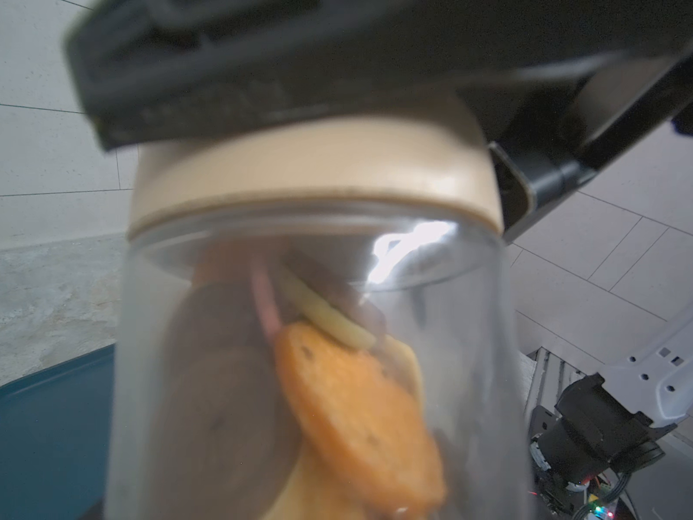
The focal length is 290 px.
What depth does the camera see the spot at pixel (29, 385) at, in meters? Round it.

0.27

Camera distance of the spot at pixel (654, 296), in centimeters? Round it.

59

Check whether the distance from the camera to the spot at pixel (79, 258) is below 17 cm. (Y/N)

N

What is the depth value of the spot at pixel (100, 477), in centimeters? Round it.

23

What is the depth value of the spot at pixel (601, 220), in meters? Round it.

0.61

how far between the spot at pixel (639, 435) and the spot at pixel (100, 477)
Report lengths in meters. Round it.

0.53

